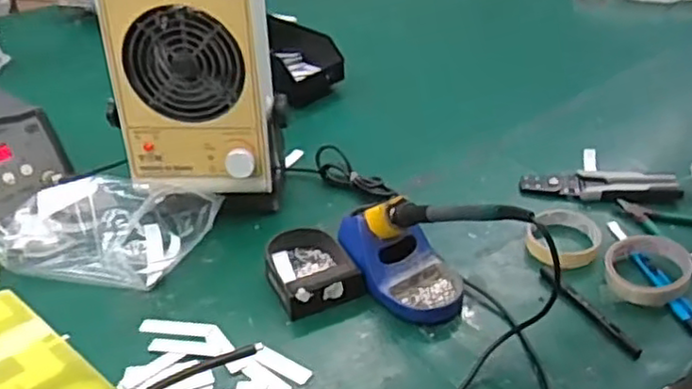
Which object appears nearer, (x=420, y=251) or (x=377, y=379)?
(x=377, y=379)

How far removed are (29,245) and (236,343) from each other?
0.25 m

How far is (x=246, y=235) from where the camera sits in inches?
29.39

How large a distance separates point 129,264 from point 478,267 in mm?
345

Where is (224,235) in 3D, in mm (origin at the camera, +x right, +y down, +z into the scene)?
(-126, 45, 748)

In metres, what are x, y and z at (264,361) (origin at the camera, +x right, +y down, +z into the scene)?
(-0.068, 0.146, 0.592)

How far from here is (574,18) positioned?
4.126ft

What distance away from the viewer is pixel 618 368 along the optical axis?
562mm

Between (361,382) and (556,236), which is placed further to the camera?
(556,236)

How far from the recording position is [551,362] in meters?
0.57

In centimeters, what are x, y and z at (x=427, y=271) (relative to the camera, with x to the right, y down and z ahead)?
(8.4, 7.9, 66.9)

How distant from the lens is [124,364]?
600 mm

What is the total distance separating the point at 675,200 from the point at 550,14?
2.147 ft

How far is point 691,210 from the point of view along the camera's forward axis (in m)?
0.75

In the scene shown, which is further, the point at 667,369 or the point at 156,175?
the point at 156,175

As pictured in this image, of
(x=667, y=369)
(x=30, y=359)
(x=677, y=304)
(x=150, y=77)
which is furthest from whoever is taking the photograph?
(x=150, y=77)

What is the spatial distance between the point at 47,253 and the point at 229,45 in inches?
10.89

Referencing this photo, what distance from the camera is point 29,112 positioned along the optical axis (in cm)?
78.1

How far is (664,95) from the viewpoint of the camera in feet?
4.11

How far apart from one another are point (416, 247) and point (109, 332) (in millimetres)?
290

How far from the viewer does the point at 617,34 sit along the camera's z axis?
127.7cm

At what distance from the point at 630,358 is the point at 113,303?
0.48 meters

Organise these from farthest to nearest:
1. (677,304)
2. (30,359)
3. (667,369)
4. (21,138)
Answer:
1. (21,138)
2. (677,304)
3. (667,369)
4. (30,359)
